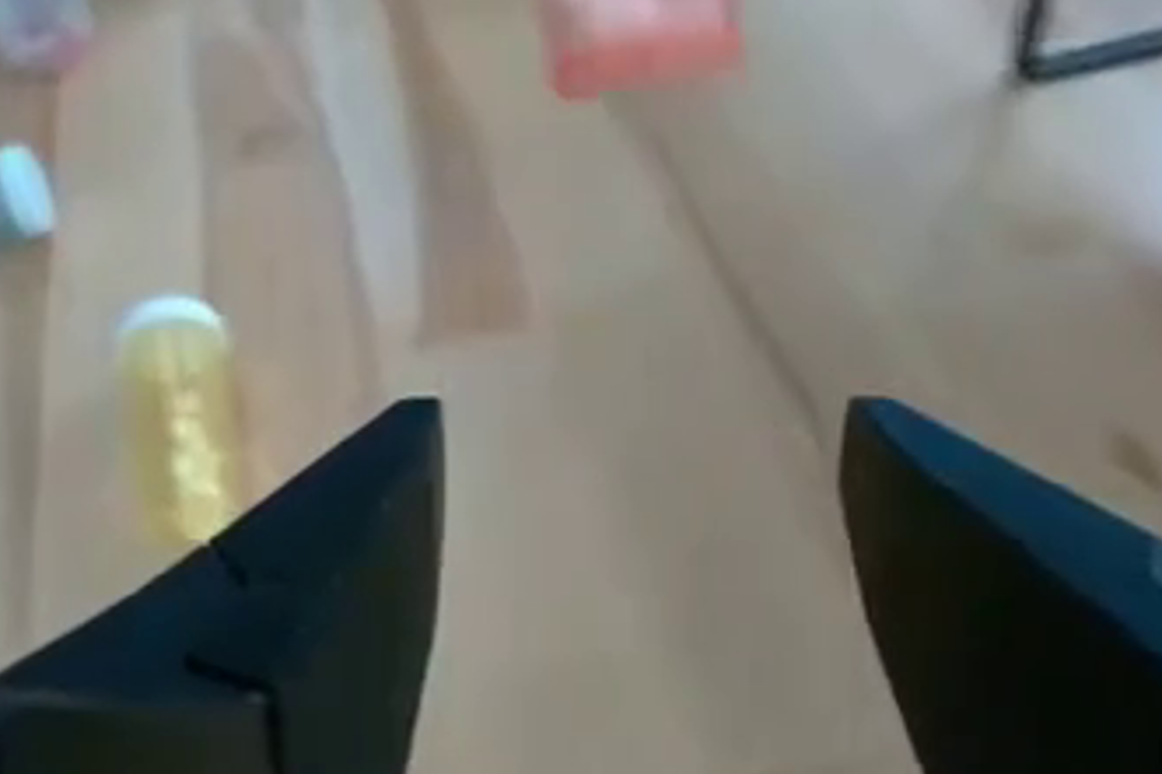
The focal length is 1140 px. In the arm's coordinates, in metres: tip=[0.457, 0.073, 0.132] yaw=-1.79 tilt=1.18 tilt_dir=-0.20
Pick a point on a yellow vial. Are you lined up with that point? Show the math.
Yellow vial: at (173, 404)
Going straight down, the gripper lands: below the picture
Offset right in the picture ≈ -0.114 m
Offset up in the picture ≈ 0.114 m
Picture right, in the arm's axes = (cos(yaw), sin(yaw)) = (cos(-1.79), sin(-1.79)) = (-0.217, -0.976)
Picture up, in the arm's axes = (-sin(yaw), cos(yaw)) = (0.976, -0.217)
Move = offset right × picture right + offset up × picture up = -0.114 × (-0.217, -0.976) + 0.114 × (0.976, -0.217) = (0.136, 0.087) m
New position = tip + move = (0.457, 0.073) + (0.136, 0.087) = (0.593, 0.160) m
Distance to move = √(0.136² + 0.087²) = 0.161 m
Lined up (within 0.02 m)? 0.161 ≥ 0.02, so no
